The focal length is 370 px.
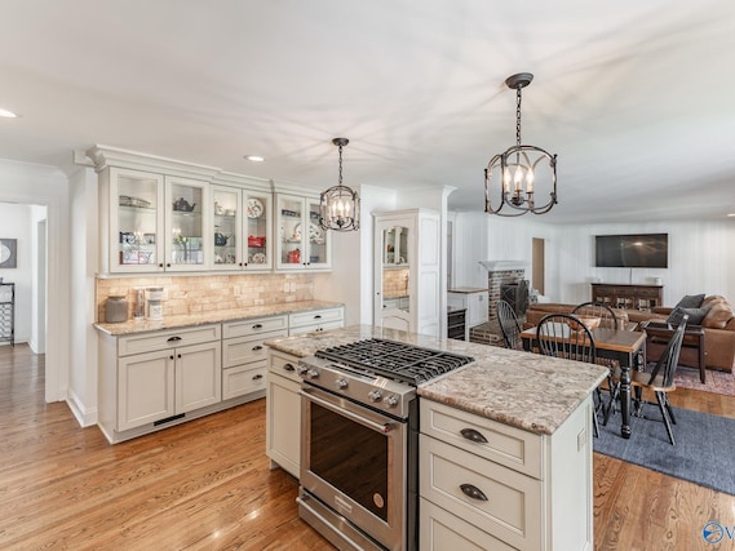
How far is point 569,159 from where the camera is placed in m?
3.41

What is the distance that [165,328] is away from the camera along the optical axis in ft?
10.4

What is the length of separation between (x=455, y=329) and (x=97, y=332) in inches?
187

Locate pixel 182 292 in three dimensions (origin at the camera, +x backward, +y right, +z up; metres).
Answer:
(-3.88, -1.92, -0.18)

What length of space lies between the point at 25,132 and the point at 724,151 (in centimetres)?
548

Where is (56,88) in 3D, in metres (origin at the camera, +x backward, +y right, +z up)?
(-1.95, -1.63, 0.98)

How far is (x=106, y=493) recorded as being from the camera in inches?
94.0

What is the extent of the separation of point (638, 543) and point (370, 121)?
9.42 feet

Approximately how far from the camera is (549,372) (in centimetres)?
186

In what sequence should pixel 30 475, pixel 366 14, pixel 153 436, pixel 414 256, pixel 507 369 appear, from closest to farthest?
pixel 366 14 < pixel 507 369 < pixel 30 475 < pixel 153 436 < pixel 414 256

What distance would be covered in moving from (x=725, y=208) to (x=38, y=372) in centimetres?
1103

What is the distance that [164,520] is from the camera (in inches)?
84.4

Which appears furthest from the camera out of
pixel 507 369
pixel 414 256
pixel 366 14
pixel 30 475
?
pixel 414 256

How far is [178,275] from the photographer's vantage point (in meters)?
3.59

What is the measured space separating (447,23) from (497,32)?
8.6 inches

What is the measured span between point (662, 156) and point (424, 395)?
11.1 ft

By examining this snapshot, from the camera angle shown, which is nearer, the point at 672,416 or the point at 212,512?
the point at 212,512

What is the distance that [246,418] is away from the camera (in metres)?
3.49

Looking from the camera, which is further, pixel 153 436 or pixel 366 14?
pixel 153 436

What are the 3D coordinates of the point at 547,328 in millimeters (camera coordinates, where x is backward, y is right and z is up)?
(-3430, 1665, -492)

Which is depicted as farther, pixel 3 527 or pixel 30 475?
pixel 30 475

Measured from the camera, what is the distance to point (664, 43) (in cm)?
156

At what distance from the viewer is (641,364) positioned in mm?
3595
